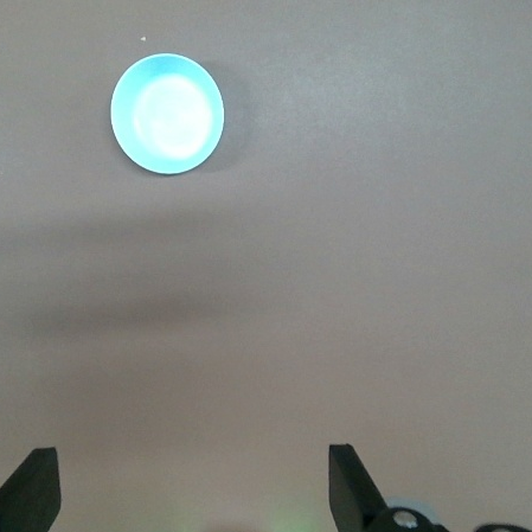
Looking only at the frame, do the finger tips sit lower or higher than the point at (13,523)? higher
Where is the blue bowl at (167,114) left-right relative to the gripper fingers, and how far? left by 5.0cm
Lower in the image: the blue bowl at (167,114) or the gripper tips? the gripper tips
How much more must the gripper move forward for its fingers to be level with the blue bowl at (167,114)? 38.2cm
